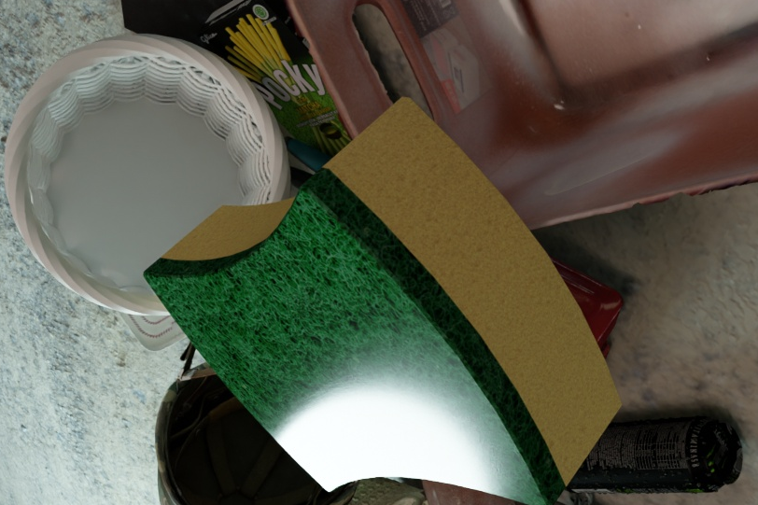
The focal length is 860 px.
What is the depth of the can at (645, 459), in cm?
62.5
